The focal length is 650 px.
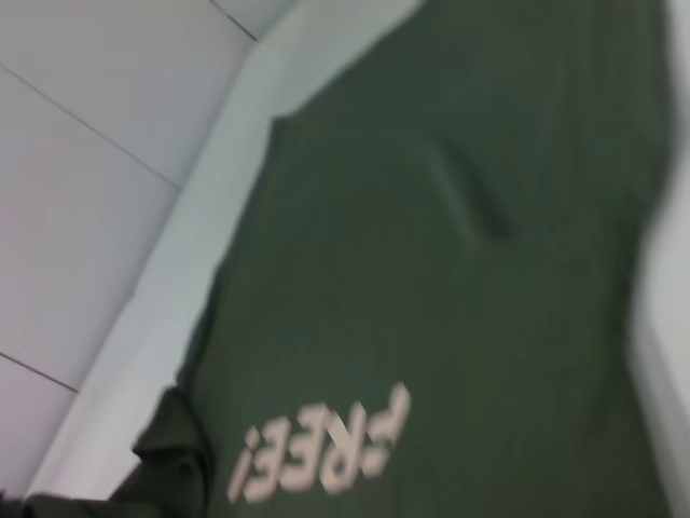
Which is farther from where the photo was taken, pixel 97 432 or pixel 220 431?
pixel 97 432

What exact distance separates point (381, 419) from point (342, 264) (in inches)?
6.85

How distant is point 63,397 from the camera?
967 mm

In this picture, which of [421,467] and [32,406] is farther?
[32,406]

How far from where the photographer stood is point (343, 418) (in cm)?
42.6

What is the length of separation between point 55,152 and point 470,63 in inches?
29.28

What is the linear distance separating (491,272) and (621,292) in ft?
0.277

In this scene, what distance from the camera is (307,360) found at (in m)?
0.499

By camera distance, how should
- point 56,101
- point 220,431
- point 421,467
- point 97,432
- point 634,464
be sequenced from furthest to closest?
point 56,101 > point 97,432 > point 220,431 > point 421,467 > point 634,464

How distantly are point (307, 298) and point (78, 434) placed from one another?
18.81 inches

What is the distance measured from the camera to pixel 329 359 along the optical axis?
47.7 centimetres

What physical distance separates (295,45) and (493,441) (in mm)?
877

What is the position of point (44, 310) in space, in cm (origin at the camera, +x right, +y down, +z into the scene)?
(-45.4, 7.2, 97.7)

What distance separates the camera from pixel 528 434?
0.992 ft

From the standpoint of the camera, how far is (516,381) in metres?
0.321

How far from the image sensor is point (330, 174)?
65.9cm

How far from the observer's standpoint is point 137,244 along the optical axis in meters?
1.092

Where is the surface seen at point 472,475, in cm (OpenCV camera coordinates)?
(5.9, 10.3, 31.7)

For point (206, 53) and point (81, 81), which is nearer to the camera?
point (81, 81)

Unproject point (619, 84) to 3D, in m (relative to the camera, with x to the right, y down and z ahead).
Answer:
(0.157, -0.104, 0.387)

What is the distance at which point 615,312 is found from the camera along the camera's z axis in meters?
0.309

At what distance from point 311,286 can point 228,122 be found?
669mm

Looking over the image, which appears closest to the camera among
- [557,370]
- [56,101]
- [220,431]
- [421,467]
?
[557,370]
